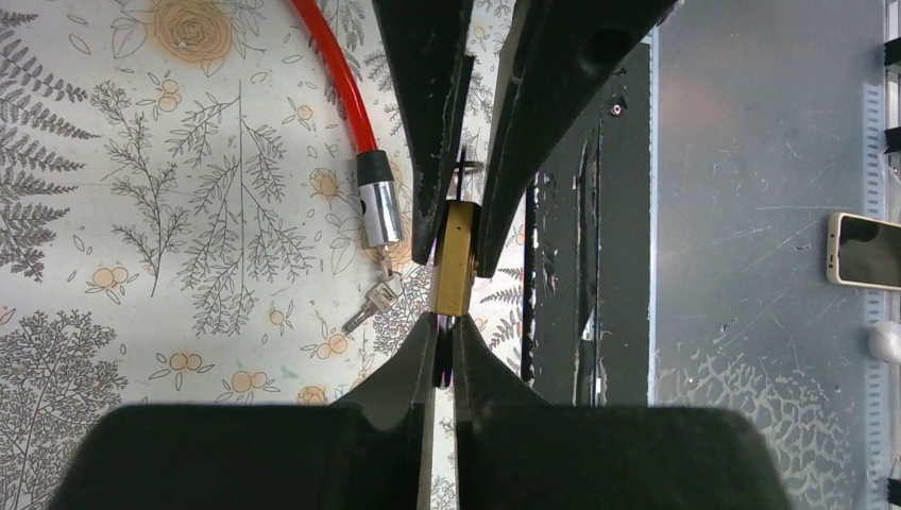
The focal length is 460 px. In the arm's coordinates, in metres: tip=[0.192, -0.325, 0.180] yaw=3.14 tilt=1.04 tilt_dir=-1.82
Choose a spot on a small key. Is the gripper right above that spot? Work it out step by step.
Small key: pixel (383, 294)
Going straight down, the gripper lands at: (349, 315)
Error right in the picture: about 0.021 m
Error up in the picture: about 0.014 m
Picture right, in the arm's axes = (cos(yaw), sin(yaw)) = (cos(3.14), sin(3.14)) = (-1.000, 0.002)
Picture up, in the arm's axes = (-sin(yaw), cos(yaw)) = (-0.002, -1.000)
Move = error right * picture right + error up * picture up = 0.021 * (-1.000, 0.002) + 0.014 * (-0.002, -1.000) = (-0.021, -0.014) m
New position = tip + move = (0.192, -0.325) + (-0.021, -0.014) = (0.171, -0.339) m
Distance to move = sqrt((-0.021)^2 + (-0.014)^2) = 0.025 m
Lined up (within 0.02 m)? 0.025 >= 0.02, so no
